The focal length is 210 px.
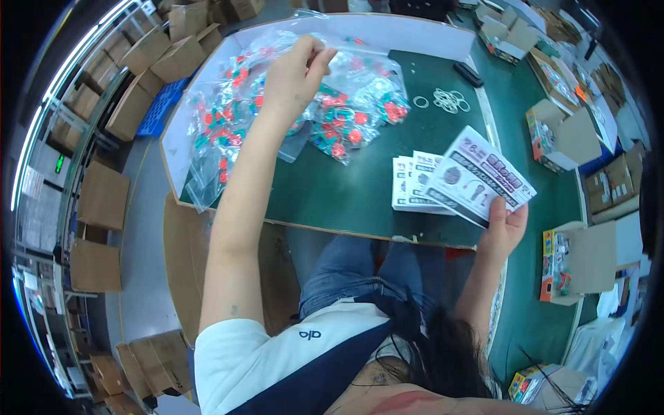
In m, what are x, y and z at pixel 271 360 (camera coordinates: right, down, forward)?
(-0.059, 0.152, 0.164)

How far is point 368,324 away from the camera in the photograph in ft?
0.790

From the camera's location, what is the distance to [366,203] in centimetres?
41.9

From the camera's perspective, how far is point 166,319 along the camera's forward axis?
111.3 cm

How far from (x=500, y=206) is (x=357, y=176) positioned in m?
0.283

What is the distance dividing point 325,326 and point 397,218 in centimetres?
24.0

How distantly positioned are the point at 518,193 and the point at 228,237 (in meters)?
0.356

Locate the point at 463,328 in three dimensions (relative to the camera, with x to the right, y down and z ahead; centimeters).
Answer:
(21.4, 19.8, 25.4)

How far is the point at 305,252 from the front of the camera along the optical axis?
1.102m

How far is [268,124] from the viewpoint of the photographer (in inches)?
9.00

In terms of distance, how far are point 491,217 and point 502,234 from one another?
0.088ft

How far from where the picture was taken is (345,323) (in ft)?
0.800

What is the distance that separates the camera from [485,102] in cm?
42.5

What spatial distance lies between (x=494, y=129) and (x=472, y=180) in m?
0.373

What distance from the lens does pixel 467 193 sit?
0.677 ft

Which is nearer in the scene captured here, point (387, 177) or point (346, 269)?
point (387, 177)

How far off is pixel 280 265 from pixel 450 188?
85.0 centimetres

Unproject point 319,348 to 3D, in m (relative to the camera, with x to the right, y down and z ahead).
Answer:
(-0.013, 0.158, 0.198)

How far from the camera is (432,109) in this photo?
43.8cm
